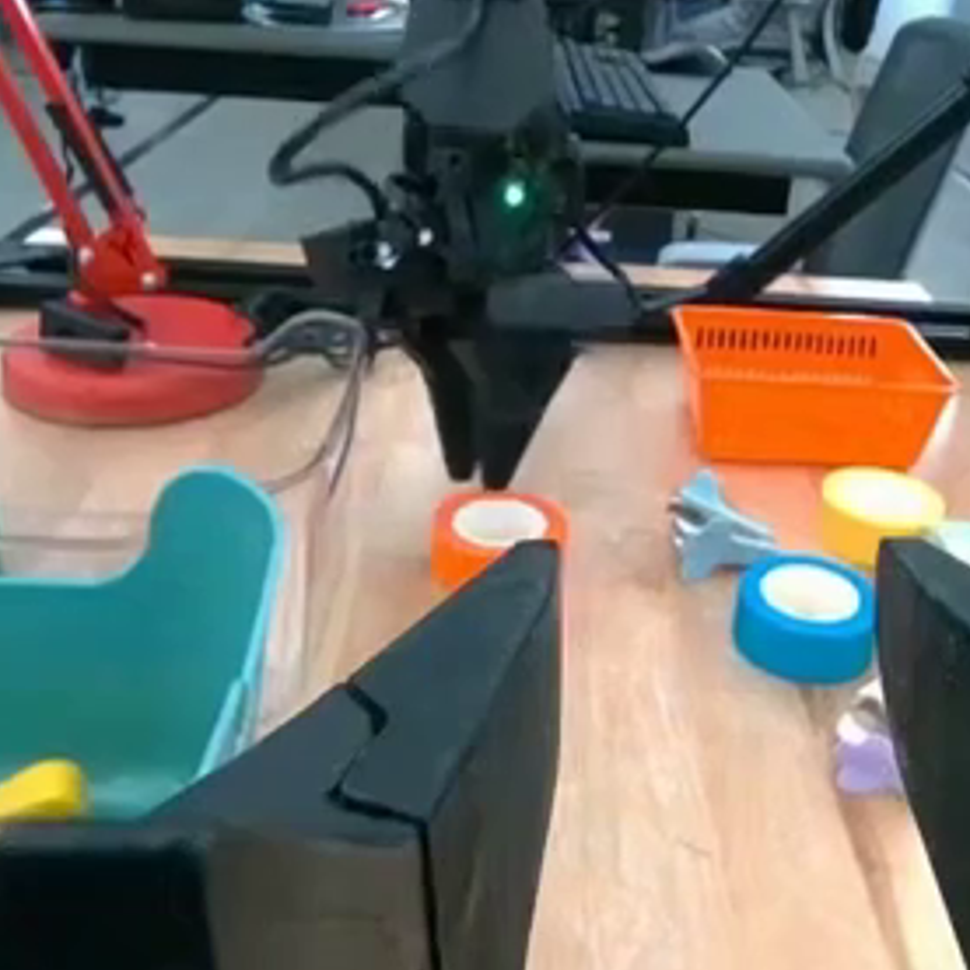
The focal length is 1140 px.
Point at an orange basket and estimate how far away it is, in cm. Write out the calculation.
Location: (821, 386)
Edges: (688, 382), (951, 393)
Apparent span = √((951 - 688)² + (393 - 382)²) = 263 px
Actual span ≈ 14.8 cm
Distance = focal length · actual span / apparent span = 1140 · 14.8 / 263 = 64.2 cm
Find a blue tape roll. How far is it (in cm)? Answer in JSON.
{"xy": [803, 618], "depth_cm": 47.1}
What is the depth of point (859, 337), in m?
0.724
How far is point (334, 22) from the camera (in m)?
1.105
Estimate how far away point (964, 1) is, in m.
4.975
